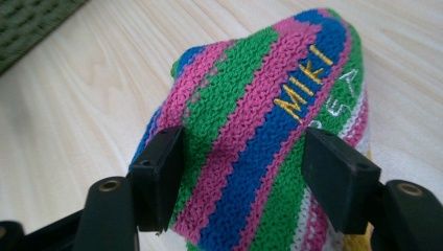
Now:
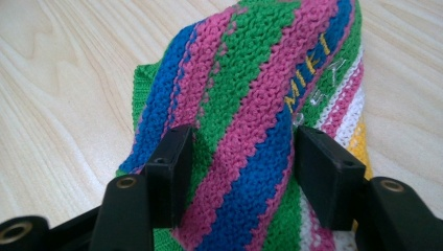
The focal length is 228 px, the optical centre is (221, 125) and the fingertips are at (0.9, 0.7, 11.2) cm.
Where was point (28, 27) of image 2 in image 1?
[89, 59]
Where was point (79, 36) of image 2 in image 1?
[124, 65]
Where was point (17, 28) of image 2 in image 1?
[81, 60]
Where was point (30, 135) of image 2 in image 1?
[90, 145]
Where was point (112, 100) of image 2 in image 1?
[146, 119]
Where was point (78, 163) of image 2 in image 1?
[122, 168]
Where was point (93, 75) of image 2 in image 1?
[133, 98]
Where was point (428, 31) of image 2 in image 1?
[426, 57]
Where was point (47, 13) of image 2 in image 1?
[102, 47]
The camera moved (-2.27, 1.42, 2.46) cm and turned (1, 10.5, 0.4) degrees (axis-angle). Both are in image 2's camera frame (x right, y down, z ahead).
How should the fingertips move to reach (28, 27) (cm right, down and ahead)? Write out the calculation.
Match in image 1: (89, 59)
Lens distortion: small
With the camera's turn undone = (89, 59) rotated by (-1, -10.5, -0.4) degrees = (26, 56)
Disparity in y = 56 - 27 = 29 px
Pixels from centre = 56 - 125 = -69 px
Depth = (focal length * move down - pixels from centre * move ahead) / disparity = (228 * 1.42 - (-69) * 2.46) / 29 = (323.76 - (-169.74)) / 29 = 493.5 / 29 = 17.0 cm
Right of the camera = (x - centre x) * depth / focal length = (28 - 221) * 17.0 / 228 = -14.4 cm
Down from the camera = (y - centre y) * depth / focal length = (27 - 125) * 17.0 / 228 = -7.3 cm
From the fingertips = (right, down, depth) - fingertips = (-14.4, -7.3, 17.0) - (0.9, 0.7, 11.2) = (-15.3, -8.0, 5.8) cm
Between the fingers? no
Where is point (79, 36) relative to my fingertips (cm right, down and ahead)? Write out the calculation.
Match in image 1: (124, 65)
Lens distortion: small
With the camera's turn undone = (124, 65) rotated by (-1, -10.5, -0.4) degrees = (70, 64)
Disparity in y = 64 - 36 = 28 px
Pixels from centre = 64 - 125 = -61 px
Depth = (focal length * move down - pixels from centre * move ahead) / disparity = (228 * 1.42 - (-61) * 2.46) / 28 = (323.76 - (-150.06)) / 28 = 473.82 / 28 = 16.9 cm
Right of the camera = (x - centre x) * depth / focal length = (79 - 221) * 16.9 / 228 = -10.5 cm
Down from the camera = (y - centre y) * depth / focal length = (36 - 125) * 16.9 / 228 = -6.6 cm
From the fingertips = (right, down, depth) - fingertips = (-10.5, -6.6, 16.9) - (0.9, 0.7, 11.2) = (-11.4, -7.3, 5.7) cm
Between the fingers? no
